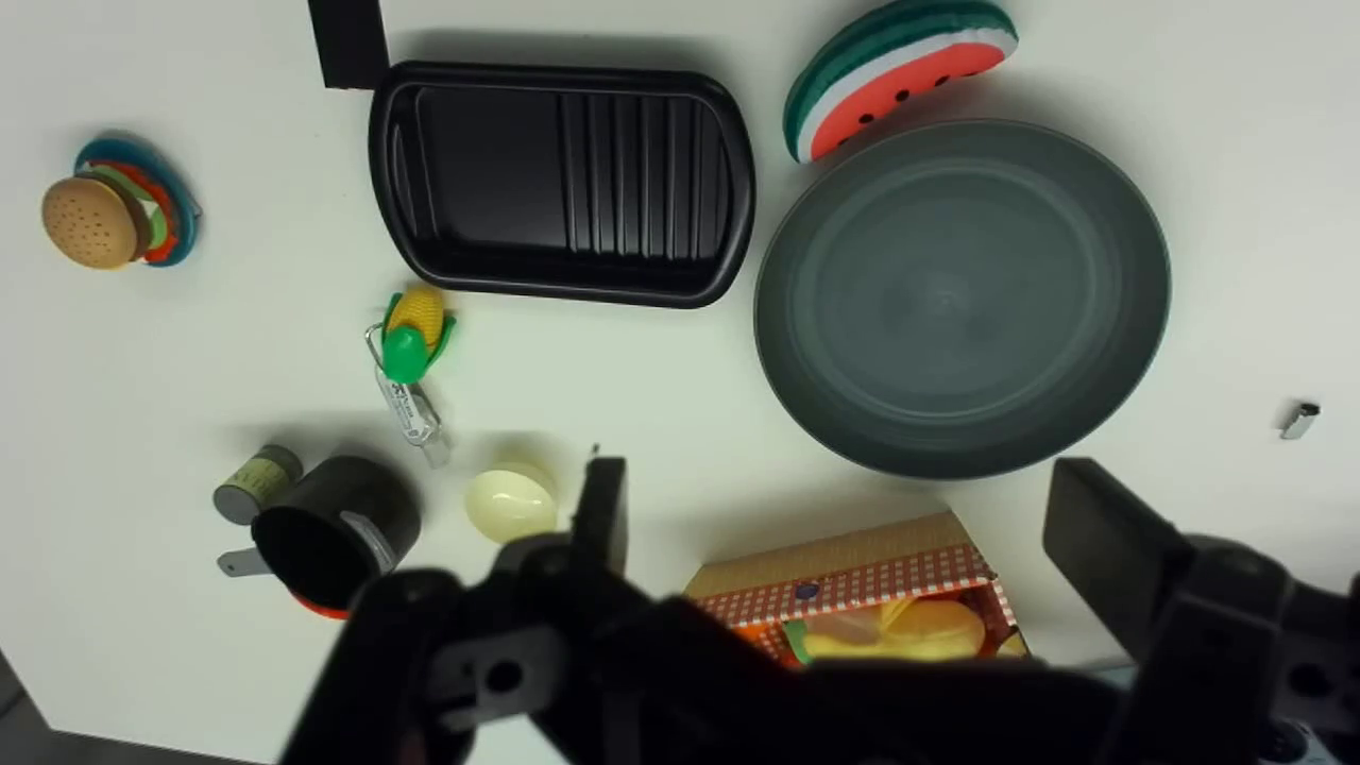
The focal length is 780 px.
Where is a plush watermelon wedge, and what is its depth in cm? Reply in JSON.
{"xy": [922, 44], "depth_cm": 40.9}
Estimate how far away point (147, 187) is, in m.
0.563
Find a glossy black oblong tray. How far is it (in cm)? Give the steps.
Position in the image: (564, 176)
Opposite edges: (372, 177), (753, 193)
Size in the image = sqrt((753 - 372)^2 + (193 - 177)^2) = 381 px
True size: about 25.6 cm
Distance = focal length * true size / size in the image = 780 * 25.6 / 381 = 52.4 cm
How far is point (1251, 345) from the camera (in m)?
0.511
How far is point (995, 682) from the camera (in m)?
0.093
